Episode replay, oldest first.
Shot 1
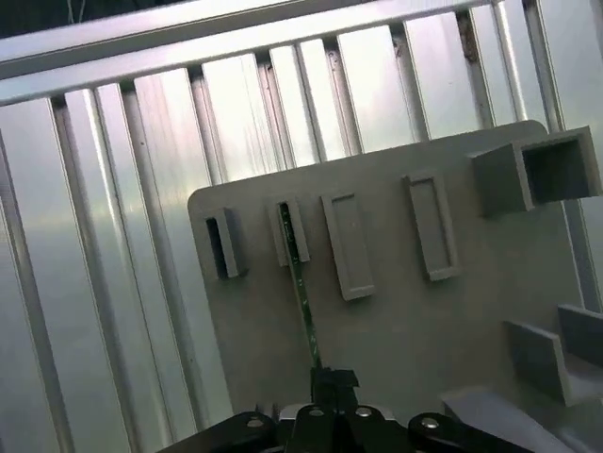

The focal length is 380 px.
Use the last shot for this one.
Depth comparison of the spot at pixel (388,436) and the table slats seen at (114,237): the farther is the table slats seen at (114,237).
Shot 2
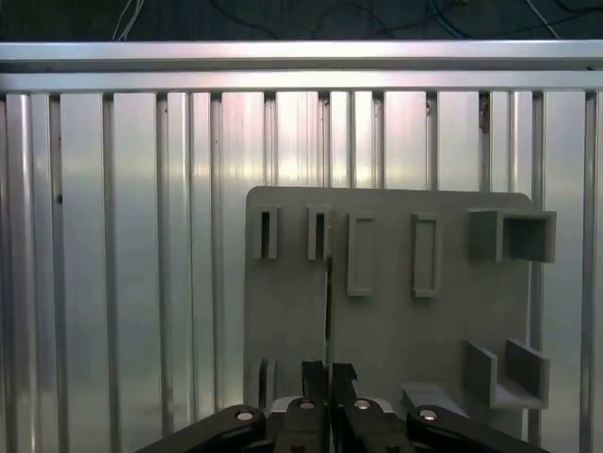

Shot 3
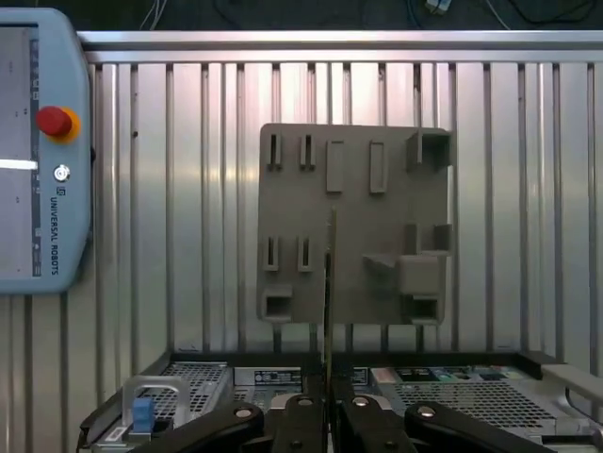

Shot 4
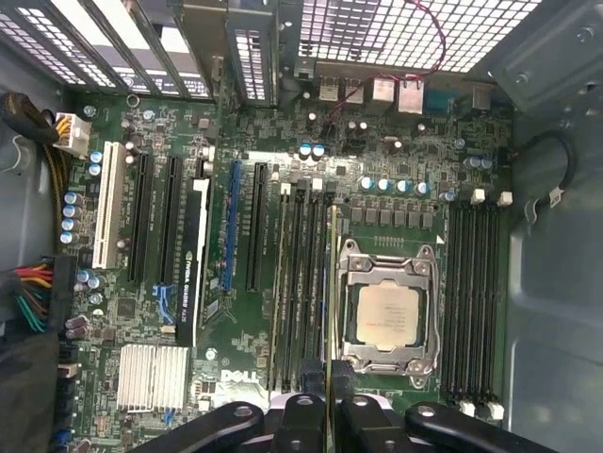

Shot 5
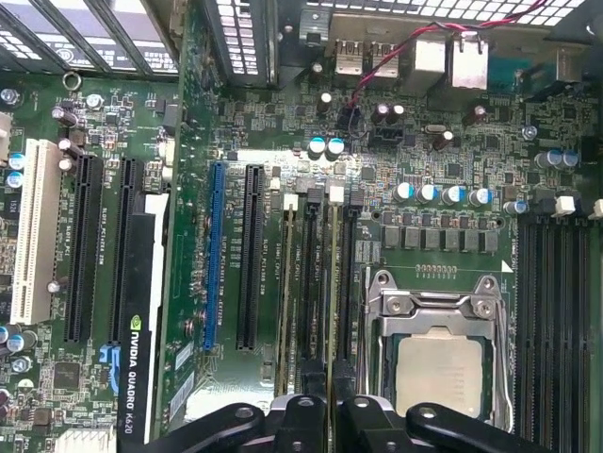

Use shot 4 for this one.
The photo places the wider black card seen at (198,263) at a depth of 19.5 cm.
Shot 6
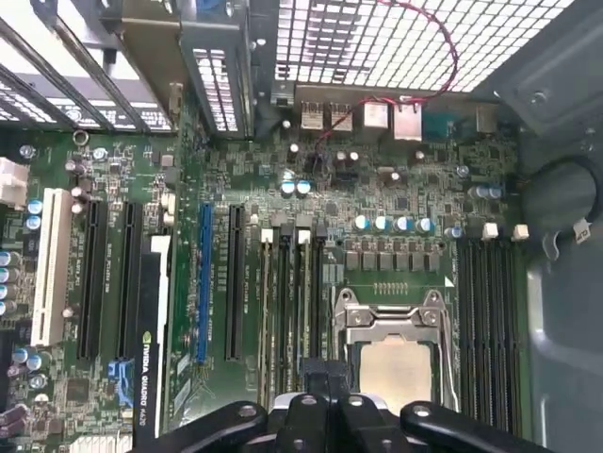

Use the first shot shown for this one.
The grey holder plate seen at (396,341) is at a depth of 21.0 cm.
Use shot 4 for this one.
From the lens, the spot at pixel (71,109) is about 26.3 cm away.
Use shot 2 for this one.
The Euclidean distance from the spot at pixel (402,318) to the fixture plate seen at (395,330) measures 1.0 cm.
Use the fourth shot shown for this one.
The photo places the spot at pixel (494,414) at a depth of 25.0 cm.
